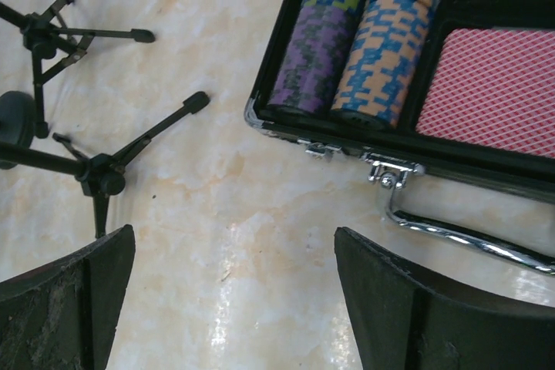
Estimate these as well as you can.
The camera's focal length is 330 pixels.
Quick one: lateral offset from the jaws to the case handle near x=455, y=237 (inches)?

right by 4.8 inches

Forward distance along the gripper's axis, fingertips to the case handle near x=455, y=237 (inches)?

0.7 inches

